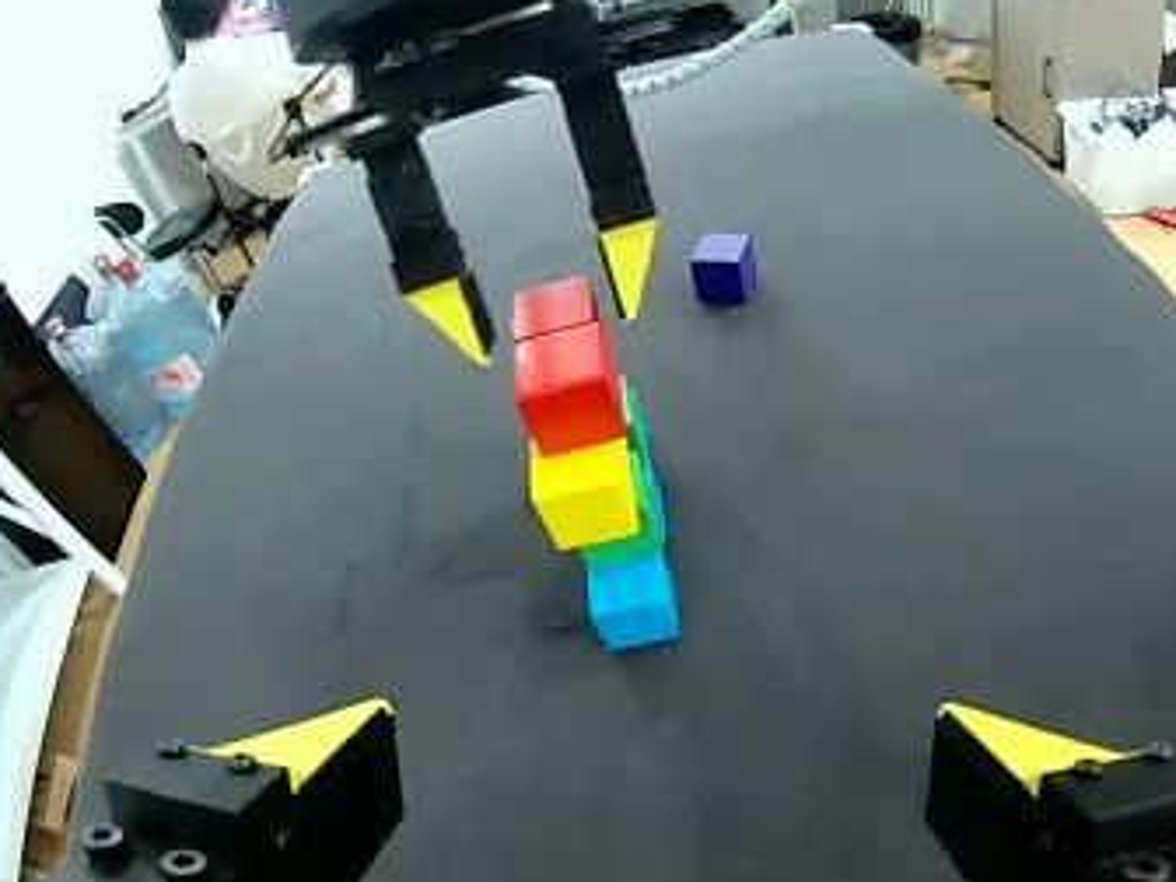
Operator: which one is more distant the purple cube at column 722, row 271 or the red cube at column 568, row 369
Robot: purple cube
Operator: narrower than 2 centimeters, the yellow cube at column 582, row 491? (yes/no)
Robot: No.
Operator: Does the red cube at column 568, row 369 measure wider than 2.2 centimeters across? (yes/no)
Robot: Yes.
